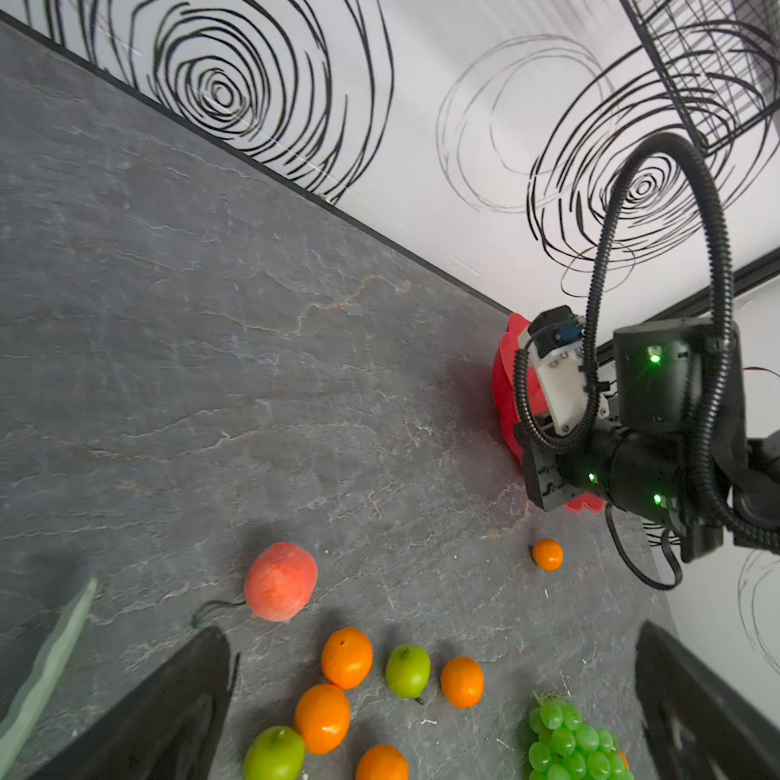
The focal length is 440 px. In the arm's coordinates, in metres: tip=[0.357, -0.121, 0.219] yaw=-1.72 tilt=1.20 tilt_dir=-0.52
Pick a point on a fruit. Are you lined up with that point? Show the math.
Fruit: pixel (350, 651)
Where the gripper would land if lowered straight down: (142, 687)
Gap right in the picture ≈ 0.106 m
Gap up in the picture ≈ 0.019 m
Picture right, in the arm's axes = (cos(yaw), sin(yaw)) = (cos(-1.72), sin(-1.72)) = (-0.149, -0.989)
Picture up, in the arm's axes = (-sin(yaw), cos(yaw)) = (0.989, -0.149)
Move = gap right × picture right + gap up × picture up = 0.106 × (-0.149, -0.989) + 0.019 × (0.989, -0.149) = (0.003, -0.108) m
Goal = tip + move = (0.357, -0.121) + (0.003, -0.108) = (0.360, -0.229) m
Distance to move = √(0.003² + (-0.108)²) = 0.108 m
Lined up (within 0.02 m)? 0.108 ≥ 0.02, so no
